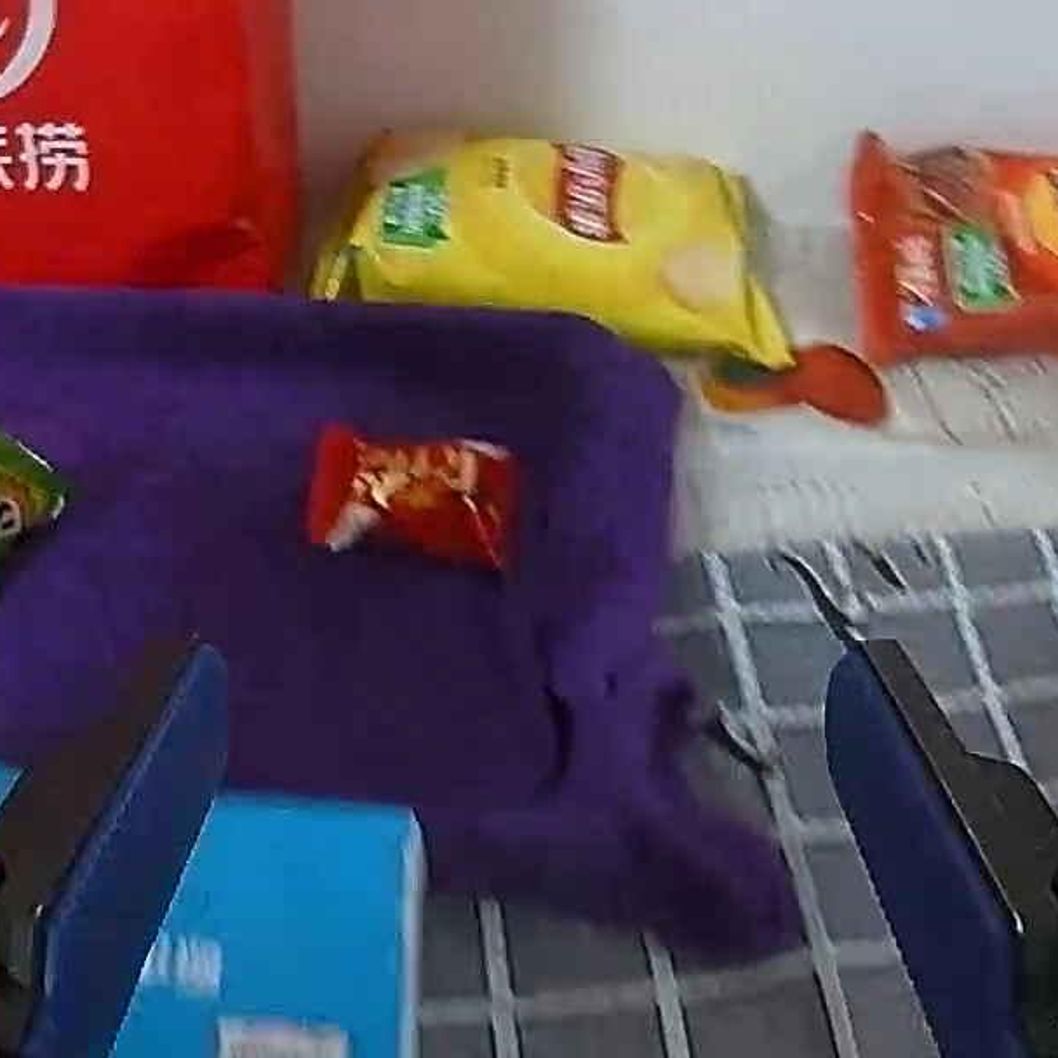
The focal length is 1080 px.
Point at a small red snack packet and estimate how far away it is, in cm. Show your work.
Location: (411, 498)
Edges: (310, 483), (516, 509)
Size in the image = √((516 - 310)² + (509 - 483)²) = 208 px
Real size ≈ 6.8 cm
Distance = focal length × real size / size in the image = 1080 × 6.8 / 208 = 35.3 cm
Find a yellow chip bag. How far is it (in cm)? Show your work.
Location: (559, 237)
Edges: (357, 200), (761, 273)
Size in the image = √((761 - 357)² + (273 - 200)²) = 411 px
Real size ≈ 17.1 cm
Distance = focal length × real size / size in the image = 1080 × 17.1 / 411 = 44.9 cm
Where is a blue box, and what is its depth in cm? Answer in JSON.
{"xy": [263, 968], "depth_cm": 19.1}
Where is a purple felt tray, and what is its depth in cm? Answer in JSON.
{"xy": [228, 568], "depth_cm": 33.7}
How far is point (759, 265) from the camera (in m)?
0.510
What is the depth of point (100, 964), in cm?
7.2
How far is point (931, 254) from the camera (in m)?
0.457
